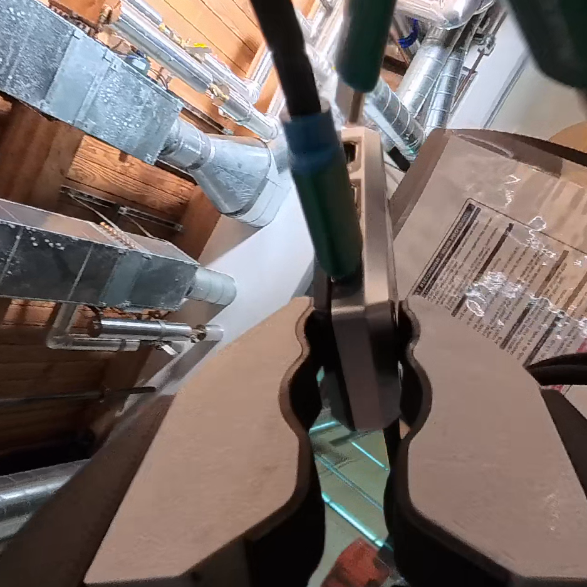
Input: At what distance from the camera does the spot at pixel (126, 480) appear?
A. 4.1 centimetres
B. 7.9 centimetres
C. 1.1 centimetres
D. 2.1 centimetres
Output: B
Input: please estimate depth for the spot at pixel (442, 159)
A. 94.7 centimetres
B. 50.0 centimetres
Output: B
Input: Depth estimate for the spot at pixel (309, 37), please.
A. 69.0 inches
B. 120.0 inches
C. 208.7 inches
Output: B
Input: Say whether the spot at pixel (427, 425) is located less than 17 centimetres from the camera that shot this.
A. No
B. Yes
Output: B
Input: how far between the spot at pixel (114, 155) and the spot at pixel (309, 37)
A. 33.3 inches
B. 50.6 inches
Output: B
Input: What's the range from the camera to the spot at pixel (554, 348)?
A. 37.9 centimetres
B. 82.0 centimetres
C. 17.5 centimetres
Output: A
